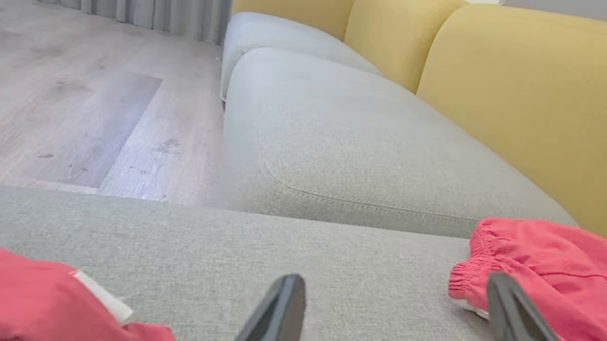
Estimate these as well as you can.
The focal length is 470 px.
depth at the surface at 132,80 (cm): 216
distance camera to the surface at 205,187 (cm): 131
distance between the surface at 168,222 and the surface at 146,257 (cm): 6
